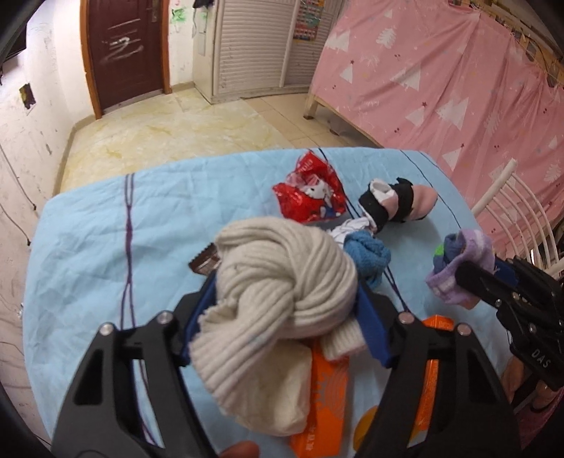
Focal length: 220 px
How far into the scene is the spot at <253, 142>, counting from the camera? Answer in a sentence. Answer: In camera coordinates, the spot at <253, 142> has a depth of 57.7 inches.
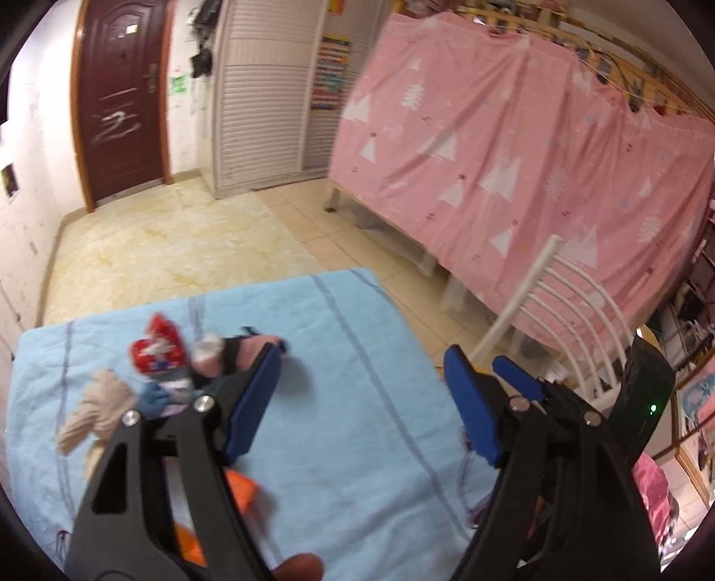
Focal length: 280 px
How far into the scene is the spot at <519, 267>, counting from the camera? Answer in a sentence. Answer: In camera coordinates, the spot at <519, 267> has a depth of 44.1 inches.
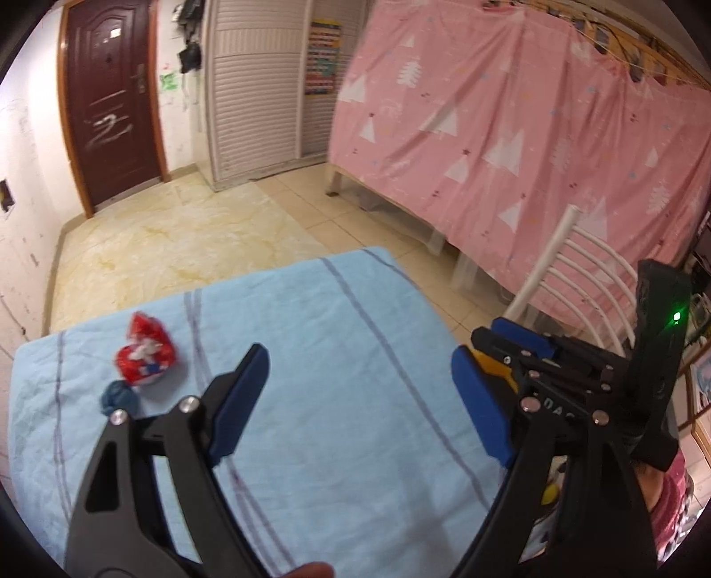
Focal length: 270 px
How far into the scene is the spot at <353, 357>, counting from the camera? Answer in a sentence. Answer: In camera coordinates, the spot at <353, 357> has a depth of 9.6 inches.
